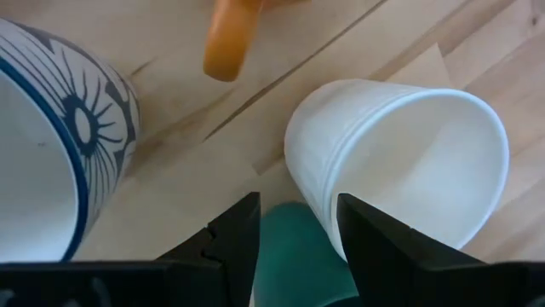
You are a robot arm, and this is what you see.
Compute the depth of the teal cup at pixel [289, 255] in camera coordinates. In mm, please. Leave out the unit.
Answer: 156
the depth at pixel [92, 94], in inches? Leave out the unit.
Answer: 3.5
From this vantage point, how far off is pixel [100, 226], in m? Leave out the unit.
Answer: 0.183
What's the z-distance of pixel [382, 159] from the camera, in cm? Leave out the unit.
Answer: 17.7
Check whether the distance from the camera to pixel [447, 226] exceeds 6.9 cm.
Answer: yes
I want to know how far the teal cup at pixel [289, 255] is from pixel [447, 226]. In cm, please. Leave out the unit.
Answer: 8.4
